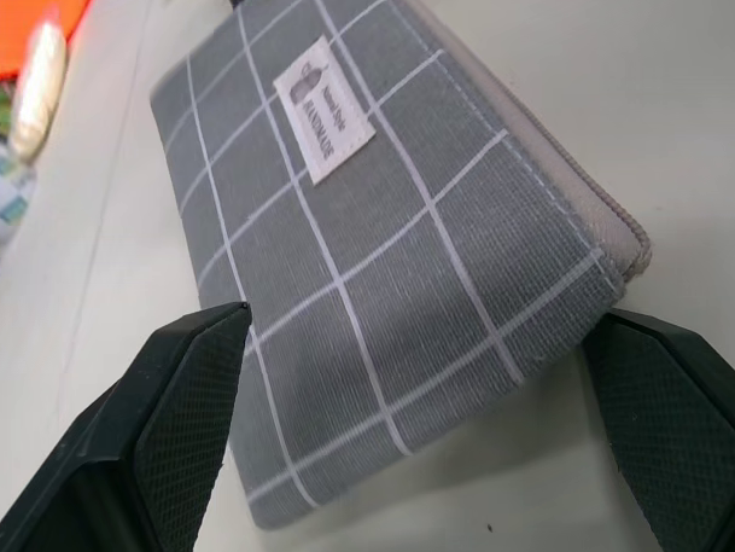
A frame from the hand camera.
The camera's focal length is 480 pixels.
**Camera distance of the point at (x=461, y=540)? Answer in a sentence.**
The point at (x=461, y=540) is at a depth of 9.8 cm.

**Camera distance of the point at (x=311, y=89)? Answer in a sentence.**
The point at (x=311, y=89) is at a depth of 14.9 cm.

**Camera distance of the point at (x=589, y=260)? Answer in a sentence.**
The point at (x=589, y=260) is at a depth of 8.4 cm.

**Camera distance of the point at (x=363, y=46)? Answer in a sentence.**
The point at (x=363, y=46) is at a depth of 14.1 cm.

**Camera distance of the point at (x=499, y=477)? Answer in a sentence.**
The point at (x=499, y=477) is at a depth of 9.6 cm.

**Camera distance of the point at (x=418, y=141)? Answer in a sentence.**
The point at (x=418, y=141) is at a depth of 11.7 cm.

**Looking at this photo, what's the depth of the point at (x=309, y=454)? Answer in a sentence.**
The point at (x=309, y=454) lies at roughly 11.4 cm from the camera.

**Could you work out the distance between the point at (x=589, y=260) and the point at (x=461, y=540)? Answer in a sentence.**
The Euclidean distance from the point at (x=589, y=260) to the point at (x=461, y=540) measures 6.2 cm.

